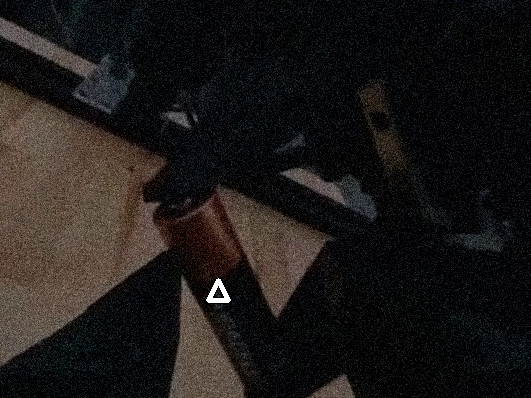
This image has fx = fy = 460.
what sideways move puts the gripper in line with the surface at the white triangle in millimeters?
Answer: Left: 9mm.
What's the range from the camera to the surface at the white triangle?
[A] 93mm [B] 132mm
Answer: A
